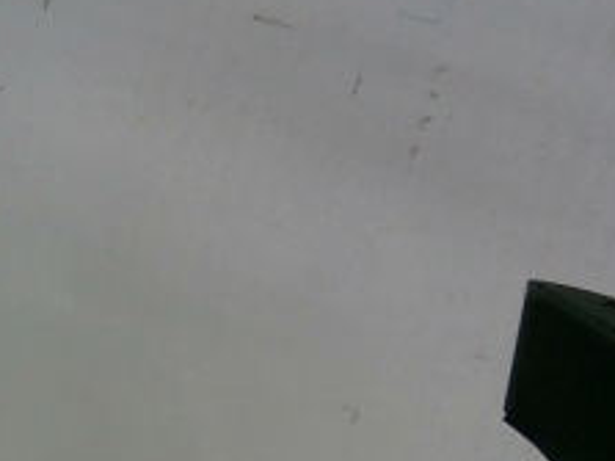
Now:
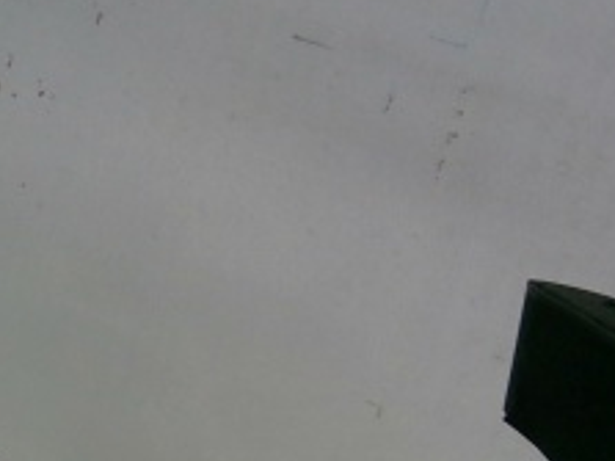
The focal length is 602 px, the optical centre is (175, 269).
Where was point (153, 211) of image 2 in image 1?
[110, 208]
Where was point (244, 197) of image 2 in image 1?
[206, 191]
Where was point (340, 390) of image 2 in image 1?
[314, 394]
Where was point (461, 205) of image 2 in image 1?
[437, 194]
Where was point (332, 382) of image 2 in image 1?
[305, 386]
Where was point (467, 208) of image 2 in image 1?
[443, 197]
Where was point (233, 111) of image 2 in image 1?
[191, 99]
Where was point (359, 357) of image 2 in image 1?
[333, 359]
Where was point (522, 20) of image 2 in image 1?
out of view
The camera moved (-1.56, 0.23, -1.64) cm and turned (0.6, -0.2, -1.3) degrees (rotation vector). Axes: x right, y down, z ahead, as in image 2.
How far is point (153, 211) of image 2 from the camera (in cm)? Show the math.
Match in image 1: (110, 208)
Lens distortion: small
Without the rotation = (110, 208) rotated by (-0.6, 0.2, 1.3) degrees = (114, 213)
Disparity in x = 114 - 153 = -39 px
Pixels from centre = 114 - 175 = -61 px
Depth = (focal length · move right - pixels from centre · move ahead) / disparity = (602 · (-1.56) - (-61) · (-1.64)) / (-39) = (-939.12 - 100.04) / (-39) = -1039.16 / (-39) = 26.6 cm
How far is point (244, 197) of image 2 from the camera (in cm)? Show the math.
Match in image 1: (206, 191)
Lens distortion: small
Without the rotation = (206, 191) rotated by (-0.6, 0.2, 1.3) degrees = (210, 198)
Disparity in x = 210 - 244 = -34 px
Pixels from centre = 210 - 175 = 35 px
Depth = (focal length · move right - pixels from centre · move ahead) / disparity = (602 · (-1.56) - 35 · (-1.64)) / (-34) = (-939.12 - (-57.4)) / (-34) = -881.72 / (-34) = 25.9 cm
